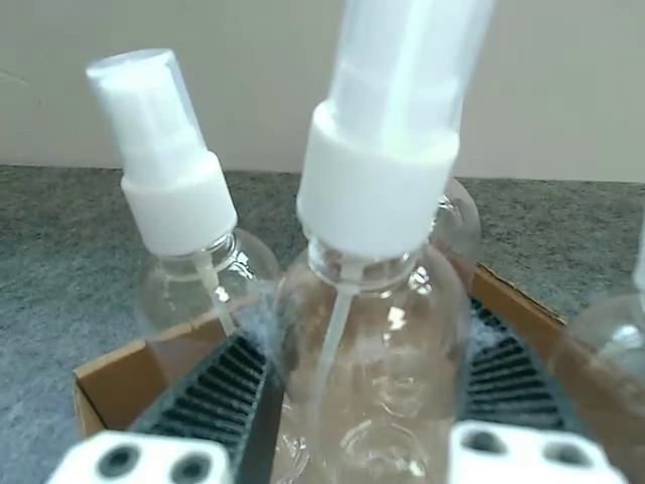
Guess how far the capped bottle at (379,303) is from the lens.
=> Around 0.092 metres.
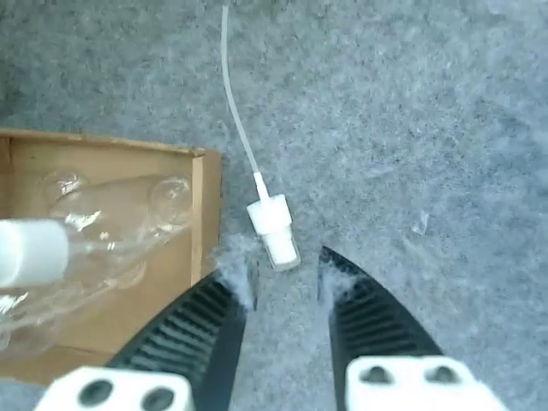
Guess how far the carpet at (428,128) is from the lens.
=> Around 0.213 metres.
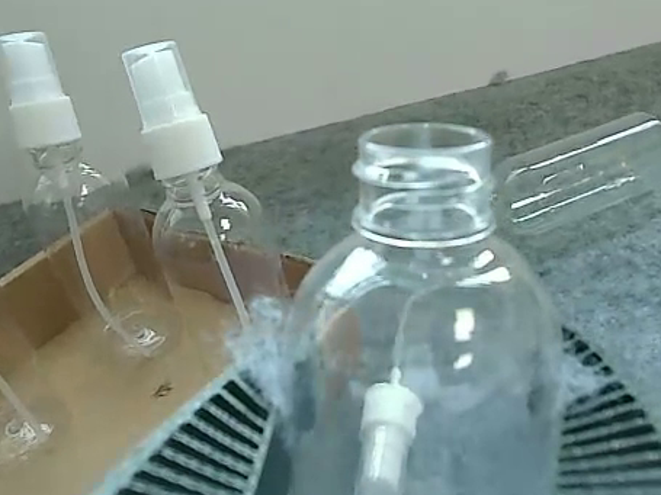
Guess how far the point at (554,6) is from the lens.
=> Around 0.455 metres.
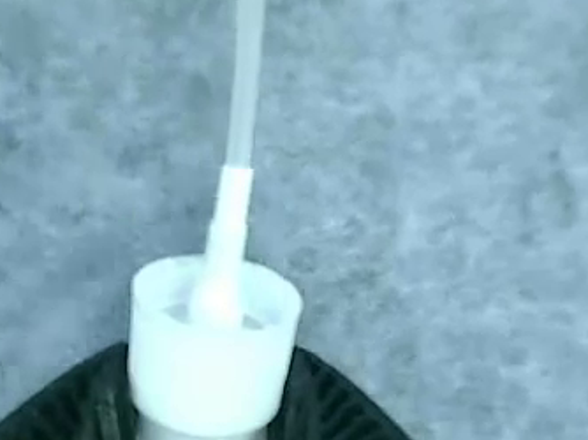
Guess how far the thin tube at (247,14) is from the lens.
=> Around 0.106 metres.
